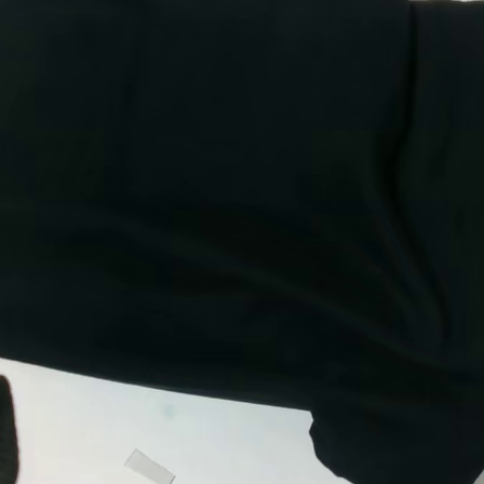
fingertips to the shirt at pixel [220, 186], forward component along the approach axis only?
24.9 cm
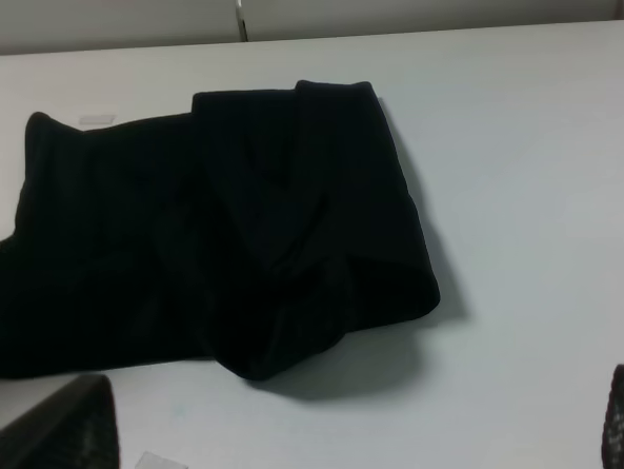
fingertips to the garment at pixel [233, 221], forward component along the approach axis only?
34.0 cm
